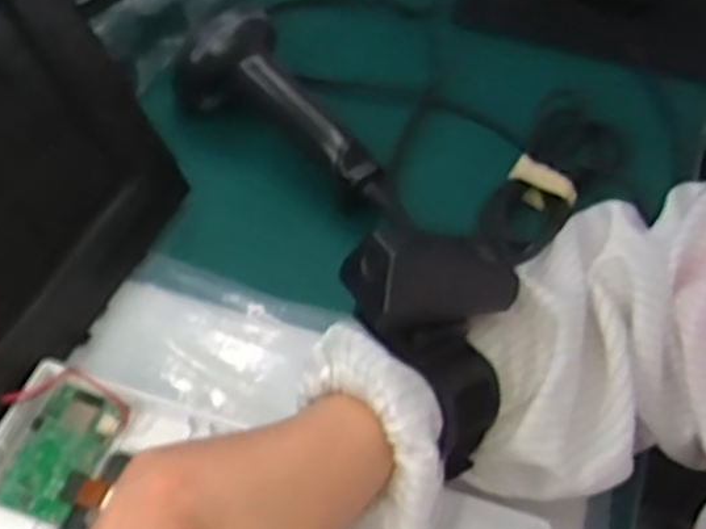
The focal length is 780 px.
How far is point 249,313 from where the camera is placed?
425mm

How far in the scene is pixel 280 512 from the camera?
250mm

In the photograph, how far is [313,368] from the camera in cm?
29.9

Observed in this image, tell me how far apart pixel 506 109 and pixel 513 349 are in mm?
255

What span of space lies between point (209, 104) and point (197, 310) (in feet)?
0.510

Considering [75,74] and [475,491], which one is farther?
[75,74]

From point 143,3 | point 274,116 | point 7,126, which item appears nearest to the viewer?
point 7,126

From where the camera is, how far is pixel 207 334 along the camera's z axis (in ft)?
1.361

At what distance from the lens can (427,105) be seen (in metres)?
0.544

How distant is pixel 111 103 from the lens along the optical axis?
1.396 ft

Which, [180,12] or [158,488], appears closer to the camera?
[158,488]

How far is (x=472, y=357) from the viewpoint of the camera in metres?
0.319

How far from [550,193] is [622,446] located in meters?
0.202

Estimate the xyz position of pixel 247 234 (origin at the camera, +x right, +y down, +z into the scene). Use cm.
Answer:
(-6.9, -2.0, 51.4)

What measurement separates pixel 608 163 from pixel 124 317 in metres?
0.313

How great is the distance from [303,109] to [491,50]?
0.557 feet

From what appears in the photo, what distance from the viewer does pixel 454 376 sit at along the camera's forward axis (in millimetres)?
308

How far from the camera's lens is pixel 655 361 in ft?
1.099

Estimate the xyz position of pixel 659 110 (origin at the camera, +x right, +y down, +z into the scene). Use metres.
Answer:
(0.210, -0.105, 0.537)

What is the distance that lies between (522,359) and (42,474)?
0.226 metres

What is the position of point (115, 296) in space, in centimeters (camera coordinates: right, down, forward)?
(-13.2, 1.8, 43.4)

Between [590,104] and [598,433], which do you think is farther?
[590,104]

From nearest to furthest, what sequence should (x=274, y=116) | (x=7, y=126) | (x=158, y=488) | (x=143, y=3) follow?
(x=158, y=488) → (x=7, y=126) → (x=274, y=116) → (x=143, y=3)
